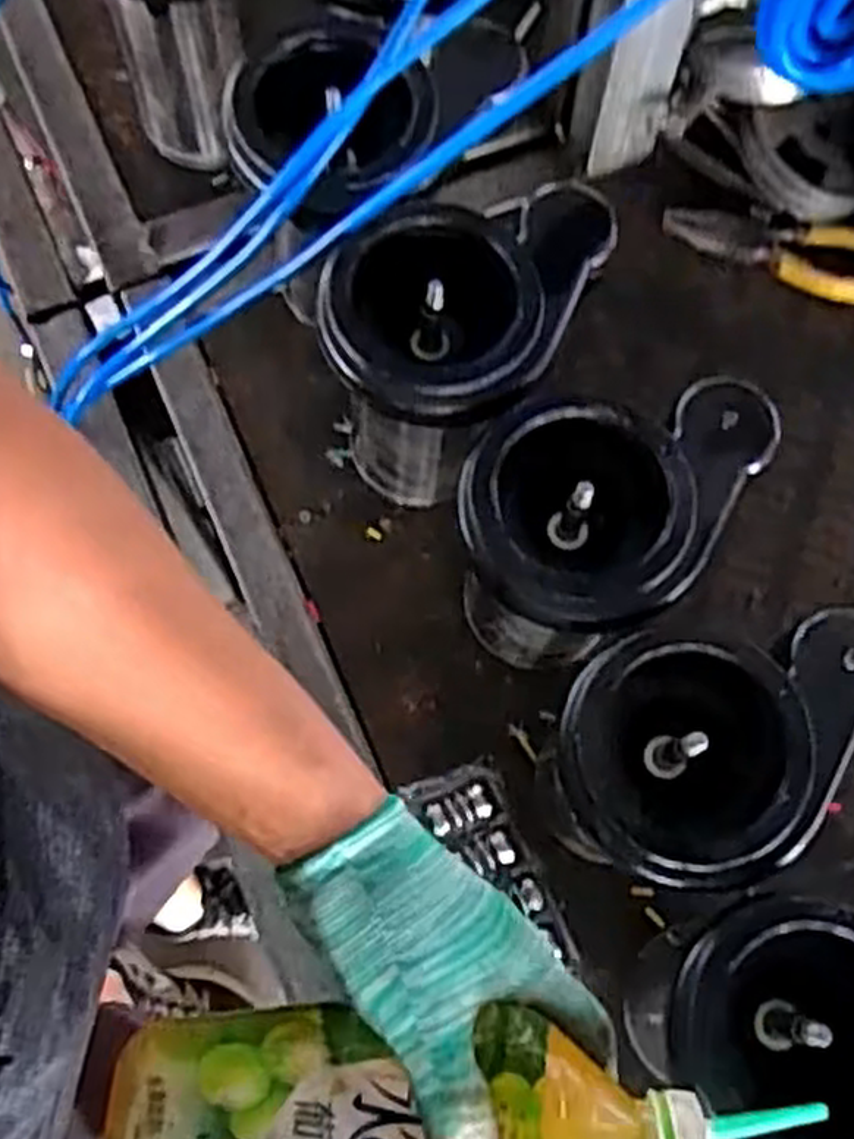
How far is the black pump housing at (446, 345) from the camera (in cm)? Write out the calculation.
Edges: (595, 189), (366, 484)
Real size ≈ 22.3 cm
Size in the image = sqrt((595 - 366)^2 + (484 - 189)^2) = 373 px
Focal length ≈ 1040 px
Depth = focal length * real size / size in the image = 1040 * 22.3 / 373 = 62.2 cm
